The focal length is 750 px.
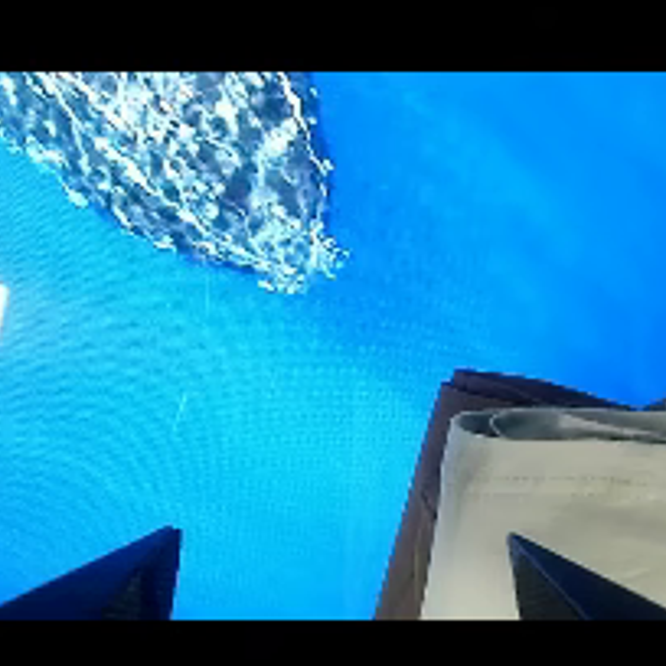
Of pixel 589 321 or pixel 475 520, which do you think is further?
pixel 589 321

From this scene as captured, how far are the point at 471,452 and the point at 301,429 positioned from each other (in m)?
0.12

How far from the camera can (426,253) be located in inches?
14.64

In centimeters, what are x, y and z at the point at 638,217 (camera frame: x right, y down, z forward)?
(15.3, -5.8, 39.2)

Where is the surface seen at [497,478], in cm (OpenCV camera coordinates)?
(6.2, 5.5, 28.2)

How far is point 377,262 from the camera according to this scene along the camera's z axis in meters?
0.37

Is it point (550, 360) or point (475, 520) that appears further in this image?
point (550, 360)

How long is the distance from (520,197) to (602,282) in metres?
0.06

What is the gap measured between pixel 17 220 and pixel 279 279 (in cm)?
12.0

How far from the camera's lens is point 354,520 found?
1.272ft

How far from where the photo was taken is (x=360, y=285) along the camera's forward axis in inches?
14.48

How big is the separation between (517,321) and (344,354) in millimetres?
91

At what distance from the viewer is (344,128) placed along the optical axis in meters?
0.35

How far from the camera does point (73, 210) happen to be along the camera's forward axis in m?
0.33

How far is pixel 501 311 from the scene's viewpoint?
38.5cm

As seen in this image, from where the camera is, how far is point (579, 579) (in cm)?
13.4

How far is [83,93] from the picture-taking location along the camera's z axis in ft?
1.06

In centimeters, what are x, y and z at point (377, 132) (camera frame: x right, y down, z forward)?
(2.0, -9.3, 35.6)

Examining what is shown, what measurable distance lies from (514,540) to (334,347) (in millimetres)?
215

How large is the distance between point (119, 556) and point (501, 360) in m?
0.28
